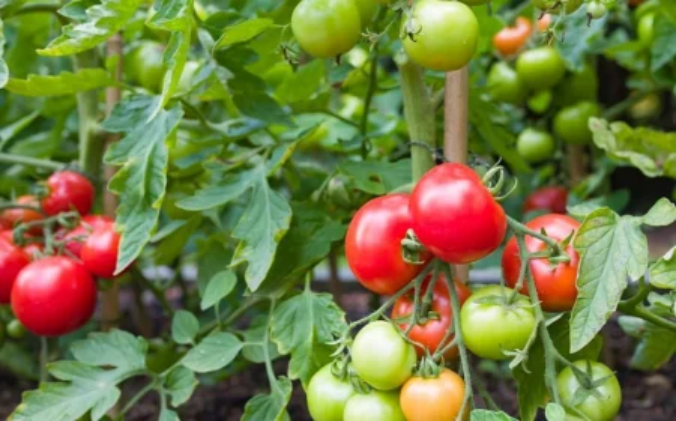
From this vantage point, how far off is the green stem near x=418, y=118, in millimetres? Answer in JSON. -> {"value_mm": 1023}
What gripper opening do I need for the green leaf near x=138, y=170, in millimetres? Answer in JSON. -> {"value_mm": 49}
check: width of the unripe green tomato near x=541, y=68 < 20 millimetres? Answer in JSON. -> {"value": false}
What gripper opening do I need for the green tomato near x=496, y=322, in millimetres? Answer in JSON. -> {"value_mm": 49}
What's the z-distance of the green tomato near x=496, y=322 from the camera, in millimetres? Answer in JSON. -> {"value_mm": 882}
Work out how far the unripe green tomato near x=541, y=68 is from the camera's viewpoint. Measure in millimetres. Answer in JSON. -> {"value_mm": 1384}
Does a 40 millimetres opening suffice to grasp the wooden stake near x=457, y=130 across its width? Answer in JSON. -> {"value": true}
